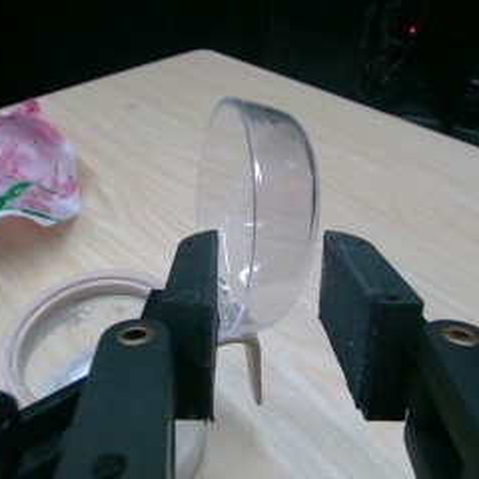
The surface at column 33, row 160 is 1.7 in above the table.
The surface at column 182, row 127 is 0.0 in above the table.
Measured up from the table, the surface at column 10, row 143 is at 1.8 in.
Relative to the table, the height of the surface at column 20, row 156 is 1.7 in.
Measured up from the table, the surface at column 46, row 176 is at 1.5 in.
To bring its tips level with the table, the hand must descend 6.3 in.
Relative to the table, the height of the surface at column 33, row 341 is 3.3 in.
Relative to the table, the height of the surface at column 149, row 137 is 0.0 in.
